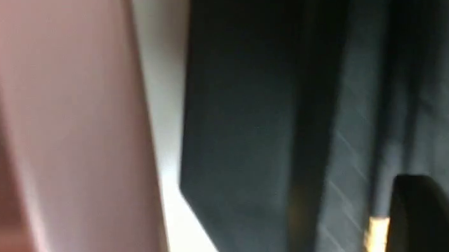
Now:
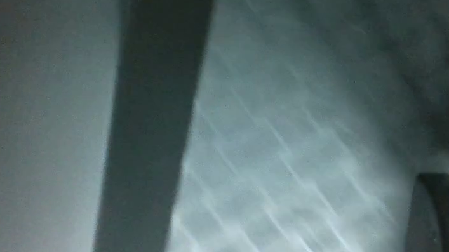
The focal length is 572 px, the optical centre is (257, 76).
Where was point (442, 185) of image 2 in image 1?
on the gripper
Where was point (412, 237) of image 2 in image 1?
on the gripper
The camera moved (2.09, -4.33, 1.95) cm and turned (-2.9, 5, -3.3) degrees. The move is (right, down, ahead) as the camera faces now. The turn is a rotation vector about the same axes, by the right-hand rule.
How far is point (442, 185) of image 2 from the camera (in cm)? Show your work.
In image 1: it moves with the camera, so can't triangulate
Depth by eye ≈ 10.6 cm
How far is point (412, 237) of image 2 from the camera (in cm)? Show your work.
In image 1: it moves with the camera, so can't triangulate
Depth by eye ≈ 11.3 cm
